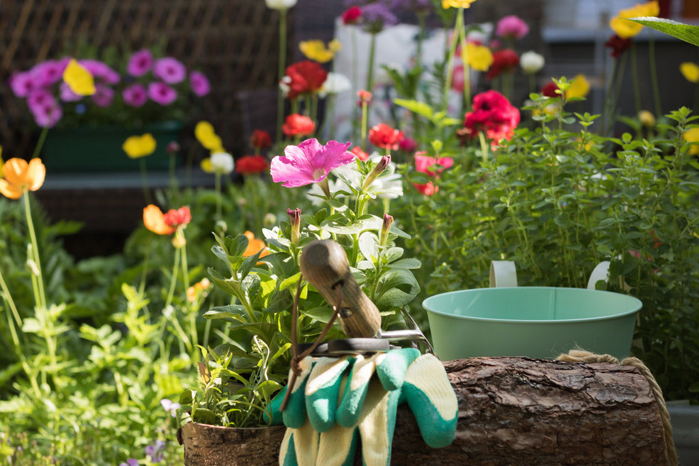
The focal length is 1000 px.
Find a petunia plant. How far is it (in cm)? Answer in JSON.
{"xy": [286, 282], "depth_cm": 87.0}
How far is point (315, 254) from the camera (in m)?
0.75
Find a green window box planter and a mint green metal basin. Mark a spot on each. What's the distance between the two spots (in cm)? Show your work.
Green window box planter: at (105, 149), depth ≈ 302.1 cm
Mint green metal basin: at (531, 322), depth ≈ 89.6 cm
Difference in the image plane ≈ 95.8 cm
Depth difference = 302.1 - 89.6 = 212.5 cm
Total distance = √(difference in the image plane² + depth difference²) = √(95.8² + 212.5²) = 233.1 cm
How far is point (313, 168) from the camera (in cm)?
88.0
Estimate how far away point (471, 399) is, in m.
0.82
